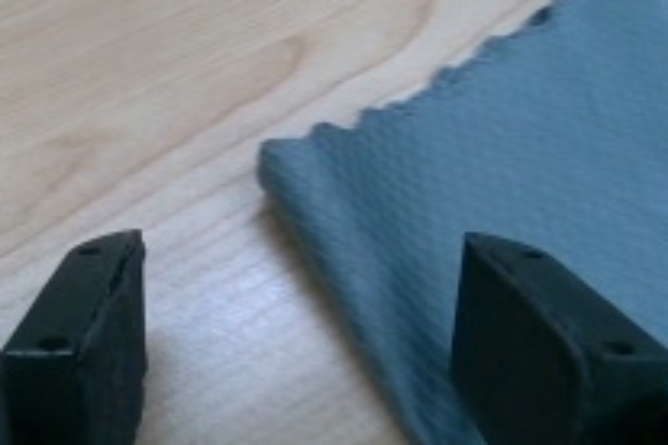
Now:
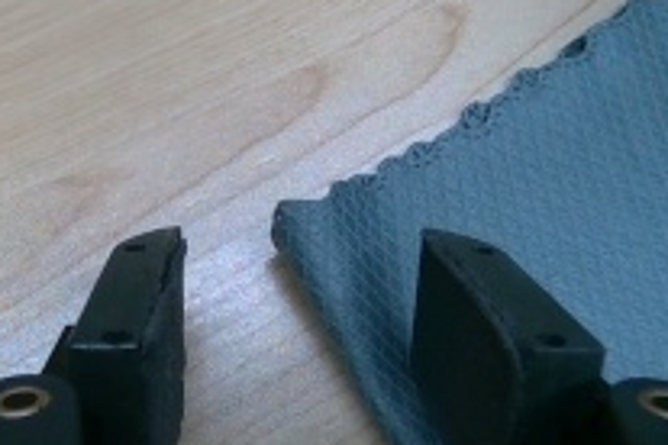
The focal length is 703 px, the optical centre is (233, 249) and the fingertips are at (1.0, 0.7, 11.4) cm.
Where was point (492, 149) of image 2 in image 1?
[461, 108]
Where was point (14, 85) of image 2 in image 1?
[12, 56]
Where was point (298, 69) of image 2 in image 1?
[279, 40]
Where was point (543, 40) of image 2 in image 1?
[510, 12]
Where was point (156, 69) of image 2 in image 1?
[146, 41]
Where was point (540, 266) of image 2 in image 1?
[508, 212]
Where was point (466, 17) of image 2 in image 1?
out of view
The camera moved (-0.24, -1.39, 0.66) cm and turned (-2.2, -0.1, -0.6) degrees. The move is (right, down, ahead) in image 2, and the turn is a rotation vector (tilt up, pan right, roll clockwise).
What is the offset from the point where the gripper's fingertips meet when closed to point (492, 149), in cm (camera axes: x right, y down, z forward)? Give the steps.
Same point in image 1: (461, 108)
Lens distortion: small
Without the rotation = (461, 108) rotated by (2.2, 0.1, 0.6) degrees = (466, 82)
Disparity in y = 82 - 149 = -67 px
Pixels from centre = 82 - 249 = -167 px
Depth = (focal length * move down - pixels from centre * move ahead) / disparity = (703 * (-1.39) - (-167) * 0.66) / (-67) = (-977.17 - (-110.22)) / (-67) = -866.95 / (-67) = 12.9 cm
Right of the camera = (x - centre x) * depth / focal length = (492 - 233) * 12.9 / 703 = 4.8 cm
Down from the camera = (y - centre y) * depth / focal length = (149 - 249) * 12.9 / 703 = -1.8 cm
Offset = (right, down, depth) - fingertips = (4.8, -1.8, 12.9) - (1.0, 0.7, 11.4) = (3.8, -2.5, 1.5) cm
Between the fingers? no
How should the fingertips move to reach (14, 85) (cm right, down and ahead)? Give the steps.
Same point in image 1: (12, 56)
Lens distortion: small
Without the rotation = (12, 56) rotated by (2.2, 0.1, 0.6) degrees = (13, 24)
Disparity in y = 24 - 85 = -61 px
Pixels from centre = 24 - 249 = -225 px
Depth = (focal length * move down - pixels from centre * move ahead) / disparity = (703 * (-1.39) - (-225) * 0.66) / (-61) = (-977.17 - (-148.5)) / (-61) = -828.67 / (-61) = 13.6 cm
Right of the camera = (x - centre x) * depth / focal length = (14 - 233) * 13.6 / 703 = -4.2 cm
Down from the camera = (y - centre y) * depth / focal length = (85 - 249) * 13.6 / 703 = -3.2 cm
Offset = (right, down, depth) - fingertips = (-4.2, -3.2, 13.6) - (1.0, 0.7, 11.4) = (-5.2, -3.9, 2.2) cm
Between the fingers? no
